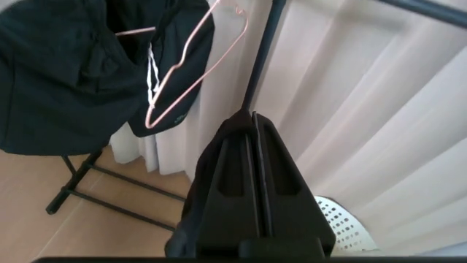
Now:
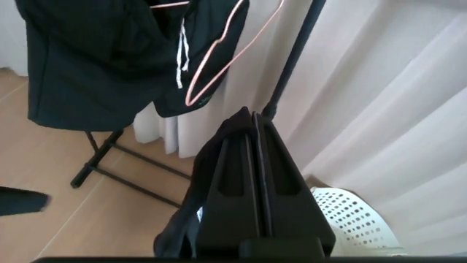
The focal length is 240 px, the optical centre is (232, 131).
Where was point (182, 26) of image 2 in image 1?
[150, 51]
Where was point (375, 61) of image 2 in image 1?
[334, 75]
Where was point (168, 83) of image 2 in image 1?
[140, 104]
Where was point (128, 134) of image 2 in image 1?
[106, 155]
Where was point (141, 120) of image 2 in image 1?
[119, 140]
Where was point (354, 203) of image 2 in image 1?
[333, 209]
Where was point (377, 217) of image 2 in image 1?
[355, 221]
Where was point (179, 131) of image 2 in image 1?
[159, 149]
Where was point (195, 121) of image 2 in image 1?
[173, 138]
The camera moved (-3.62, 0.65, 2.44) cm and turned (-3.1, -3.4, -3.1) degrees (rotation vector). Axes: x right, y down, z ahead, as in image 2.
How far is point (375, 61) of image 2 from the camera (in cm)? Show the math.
In image 1: (334, 75)
Lens distortion: small
With the camera's turn undone = (334, 75) rotated by (3.1, 3.4, 3.1) degrees = (356, 66)
Shift in x = 356 - 375 = -19 px
Pixels from centre = 356 - 232 = 124 px
Depth = (focal length * move right - pixels from centre * move ahead) / shift = (240 * (-3.62) - 124 * 2.44) / (-19) = (-868.8 - 302.56) / (-19) = -1171.36 / (-19) = 61.7 cm
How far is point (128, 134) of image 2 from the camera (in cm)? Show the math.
In image 1: (106, 155)
Lens distortion: small
With the camera's turn undone = (106, 155) rotated by (3.1, 3.4, 3.1) degrees = (123, 135)
Shift in x = 123 - 128 = -5 px, too small to triangulate
Depth by eye ~ 143.8 cm
